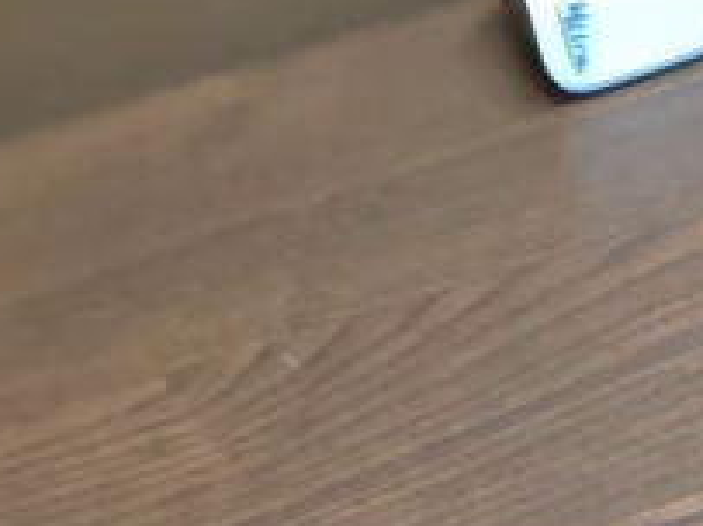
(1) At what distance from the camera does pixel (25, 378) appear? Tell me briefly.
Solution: 444 millimetres from the camera.
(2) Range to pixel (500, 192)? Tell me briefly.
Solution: Roughly 450 millimetres.
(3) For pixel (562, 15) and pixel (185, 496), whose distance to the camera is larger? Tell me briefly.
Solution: Probably pixel (562, 15).
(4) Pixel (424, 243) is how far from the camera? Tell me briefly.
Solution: It's 436 millimetres away.
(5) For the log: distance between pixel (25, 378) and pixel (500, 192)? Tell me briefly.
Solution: They're about 198 millimetres apart.
